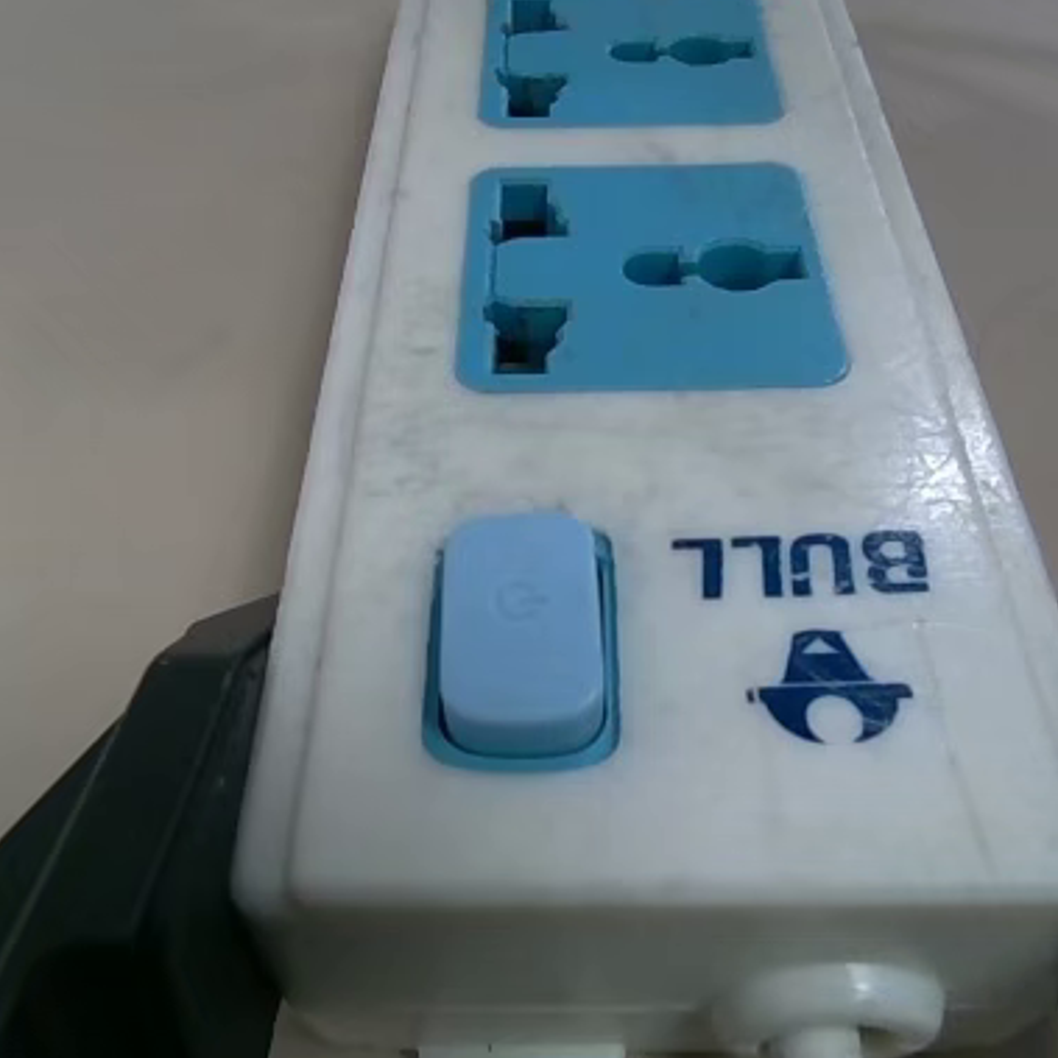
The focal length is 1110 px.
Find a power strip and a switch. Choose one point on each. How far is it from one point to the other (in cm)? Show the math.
Power strip: at (679, 729), depth ≈ 6.9 cm
Switch: at (523, 654), depth ≈ 6.9 cm
Gap in the image plane ≈ 1.1 cm
Depth gap = 6.9 - 6.9 = 0.0 cm
Straight-line distance = sqrt(gap in the image plane^2 + depth gap^2) = sqrt(1.1^2 + 0.0^2) = 1.1 cm
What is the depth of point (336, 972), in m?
0.071
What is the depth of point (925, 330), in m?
0.095
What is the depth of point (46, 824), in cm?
6.5
